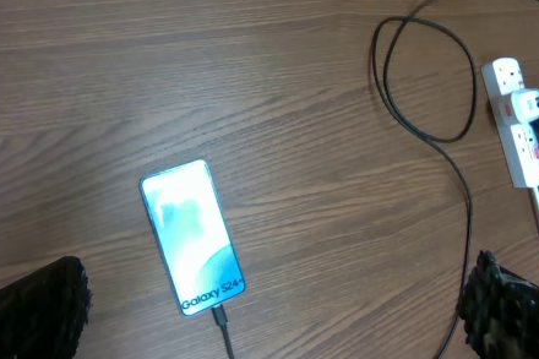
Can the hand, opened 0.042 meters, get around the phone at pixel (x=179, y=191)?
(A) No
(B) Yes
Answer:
A
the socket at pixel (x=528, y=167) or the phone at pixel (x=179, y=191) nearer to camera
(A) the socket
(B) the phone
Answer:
B
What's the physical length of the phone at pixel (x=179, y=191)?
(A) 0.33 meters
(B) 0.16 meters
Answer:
B
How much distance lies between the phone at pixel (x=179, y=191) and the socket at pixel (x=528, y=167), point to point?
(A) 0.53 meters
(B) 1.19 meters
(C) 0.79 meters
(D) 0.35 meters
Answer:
A
